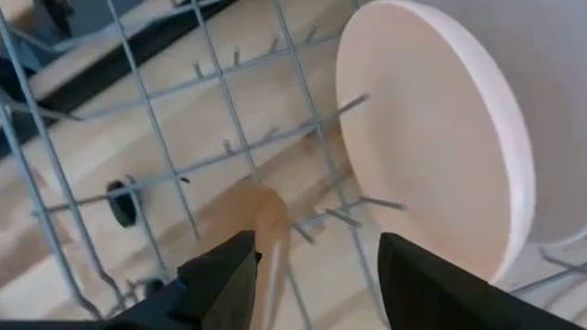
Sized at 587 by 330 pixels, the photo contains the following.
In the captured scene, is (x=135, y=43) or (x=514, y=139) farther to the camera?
(x=135, y=43)

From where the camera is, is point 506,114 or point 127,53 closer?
point 506,114

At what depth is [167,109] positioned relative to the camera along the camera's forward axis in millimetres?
351

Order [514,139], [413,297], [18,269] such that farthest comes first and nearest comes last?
[18,269] > [514,139] > [413,297]

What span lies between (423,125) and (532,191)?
0.06 m

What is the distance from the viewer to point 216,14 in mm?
355

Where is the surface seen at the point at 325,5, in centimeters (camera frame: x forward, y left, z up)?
(36.7, -2.9, 14.7)

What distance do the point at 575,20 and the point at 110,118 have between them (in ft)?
1.10

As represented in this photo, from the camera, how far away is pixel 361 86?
26.4 centimetres

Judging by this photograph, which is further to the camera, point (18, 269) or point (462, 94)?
point (18, 269)

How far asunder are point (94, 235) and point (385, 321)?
0.29 meters

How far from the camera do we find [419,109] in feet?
0.70

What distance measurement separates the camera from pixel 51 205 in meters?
0.34

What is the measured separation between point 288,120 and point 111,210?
181mm

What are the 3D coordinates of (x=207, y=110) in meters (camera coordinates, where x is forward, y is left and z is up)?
(0.356, 0.080, 0.050)

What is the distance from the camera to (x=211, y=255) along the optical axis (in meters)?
0.09

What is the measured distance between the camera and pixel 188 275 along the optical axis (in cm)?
7.5

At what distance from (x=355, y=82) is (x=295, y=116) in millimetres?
105

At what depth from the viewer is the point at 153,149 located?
0.35 meters

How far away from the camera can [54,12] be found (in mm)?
321

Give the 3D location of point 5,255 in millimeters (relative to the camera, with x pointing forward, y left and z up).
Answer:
(332, 265, -83)

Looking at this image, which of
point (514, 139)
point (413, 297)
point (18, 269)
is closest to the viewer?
point (413, 297)

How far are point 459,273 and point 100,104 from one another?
1.132 feet
